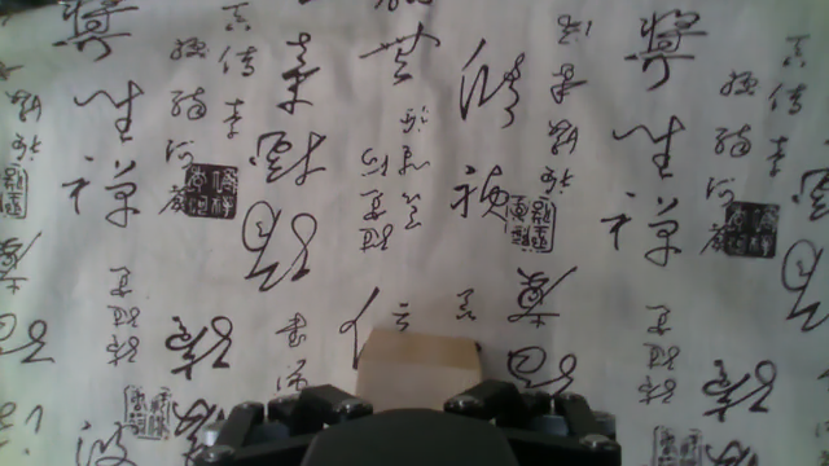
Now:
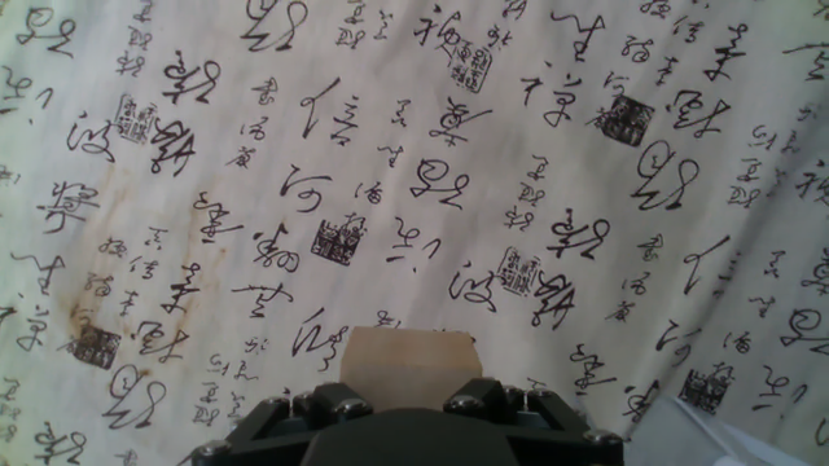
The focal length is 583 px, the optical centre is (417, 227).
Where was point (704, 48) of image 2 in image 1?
[815, 114]
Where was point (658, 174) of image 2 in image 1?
[811, 281]
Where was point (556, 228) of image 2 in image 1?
[706, 387]
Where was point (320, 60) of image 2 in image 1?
[350, 275]
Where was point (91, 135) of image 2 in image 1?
[104, 448]
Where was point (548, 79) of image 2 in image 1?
[635, 211]
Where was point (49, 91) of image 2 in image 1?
[41, 411]
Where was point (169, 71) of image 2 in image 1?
[174, 345]
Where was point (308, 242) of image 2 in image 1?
out of view
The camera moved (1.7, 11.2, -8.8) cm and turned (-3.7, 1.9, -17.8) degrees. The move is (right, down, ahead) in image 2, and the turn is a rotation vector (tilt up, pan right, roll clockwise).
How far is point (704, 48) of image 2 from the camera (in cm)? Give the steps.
In image 1: (815, 114)
Lens distortion: small
Without the rotation = (815, 114) rotated by (3.7, -1.9, 17.8) degrees = (811, 201)
Parallax in y = 201 - 48 = 153 px
Pixels from centre = 201 - 227 = -26 px
Depth = (focal length * move down - pixels from centre * move ahead) / parallax = (583 * 11.2 - (-26) * (-8.8)) / 153 = (6529.6 - 228.8) / 153 = 6300.8 / 153 = 41.2 cm
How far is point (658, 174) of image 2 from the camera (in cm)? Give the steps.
In image 1: (811, 281)
Lens distortion: small
Without the rotation = (811, 281) rotated by (3.7, -1.9, 17.8) degrees = (752, 354)
Parallax in y = 354 - 174 = 180 px
Pixels from centre = 354 - 227 = 127 px
Depth = (focal length * move down - pixels from centre * move ahead) / parallax = (583 * 11.2 - 127 * (-8.8)) / 180 = (6529.6 - (-1117.6)) / 180 = 7647.2 / 180 = 42.5 cm
